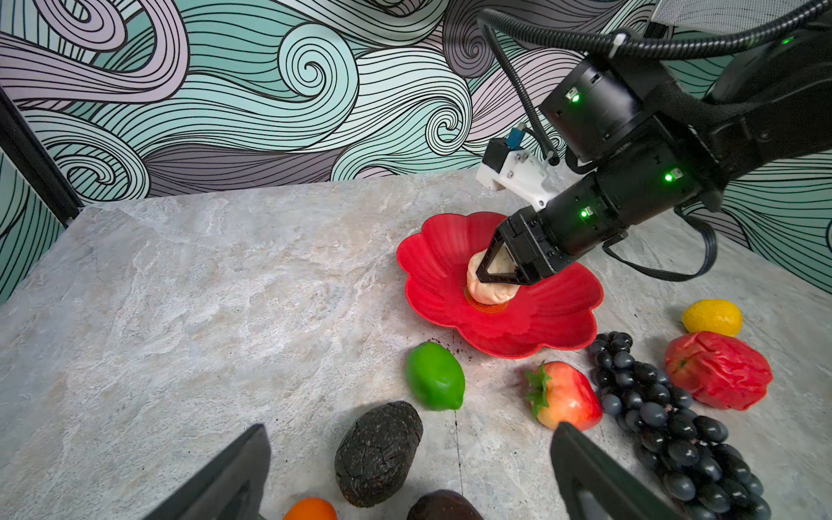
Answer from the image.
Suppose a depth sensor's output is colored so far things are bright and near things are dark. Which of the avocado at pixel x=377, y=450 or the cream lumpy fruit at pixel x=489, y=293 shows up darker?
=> The avocado.
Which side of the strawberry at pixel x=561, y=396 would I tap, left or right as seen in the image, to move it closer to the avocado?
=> Right.
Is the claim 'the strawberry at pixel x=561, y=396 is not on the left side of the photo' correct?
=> Yes.
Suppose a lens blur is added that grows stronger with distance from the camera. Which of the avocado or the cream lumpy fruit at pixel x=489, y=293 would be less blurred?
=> The avocado.
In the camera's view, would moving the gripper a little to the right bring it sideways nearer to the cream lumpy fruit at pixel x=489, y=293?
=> Yes.
